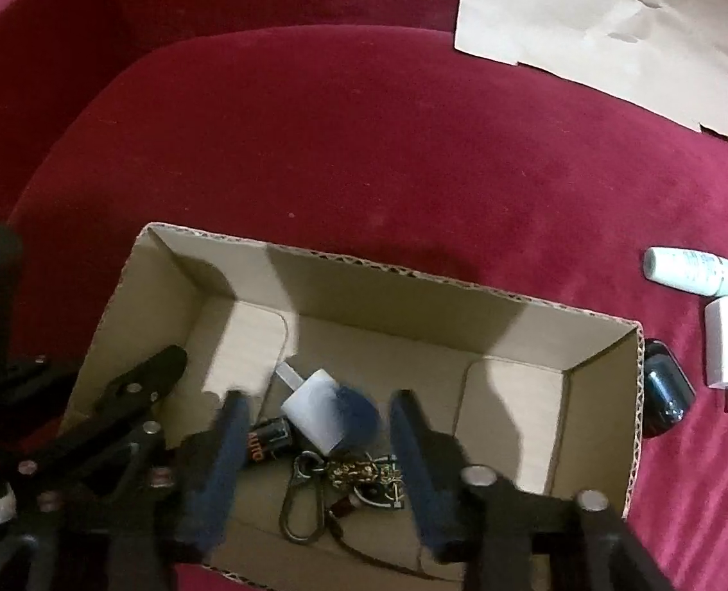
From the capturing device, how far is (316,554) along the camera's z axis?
0.485ft

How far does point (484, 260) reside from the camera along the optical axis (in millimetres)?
209

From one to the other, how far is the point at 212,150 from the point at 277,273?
15.3cm

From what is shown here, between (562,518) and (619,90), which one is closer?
(562,518)

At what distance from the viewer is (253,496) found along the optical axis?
167 millimetres

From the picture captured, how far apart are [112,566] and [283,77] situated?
1.085ft

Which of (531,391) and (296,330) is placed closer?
(531,391)

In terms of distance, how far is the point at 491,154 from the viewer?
23.6cm

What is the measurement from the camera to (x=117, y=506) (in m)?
0.06

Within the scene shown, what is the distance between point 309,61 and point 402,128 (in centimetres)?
11.9

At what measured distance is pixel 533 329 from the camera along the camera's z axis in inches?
5.73

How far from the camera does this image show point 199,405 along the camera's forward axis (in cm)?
18.5

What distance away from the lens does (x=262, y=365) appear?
7.58 inches

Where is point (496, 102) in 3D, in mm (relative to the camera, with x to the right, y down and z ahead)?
(101, -141, 255)

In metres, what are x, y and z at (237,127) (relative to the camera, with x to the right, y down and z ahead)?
(-0.091, -0.126, 0.265)

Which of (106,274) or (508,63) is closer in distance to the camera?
(106,274)

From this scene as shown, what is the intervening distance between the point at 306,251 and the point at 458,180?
130mm

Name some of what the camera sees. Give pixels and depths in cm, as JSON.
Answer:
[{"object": "sofa", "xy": [393, 142], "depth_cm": 24.5}, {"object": "white charger cube", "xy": [313, 409], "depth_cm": 15.8}]
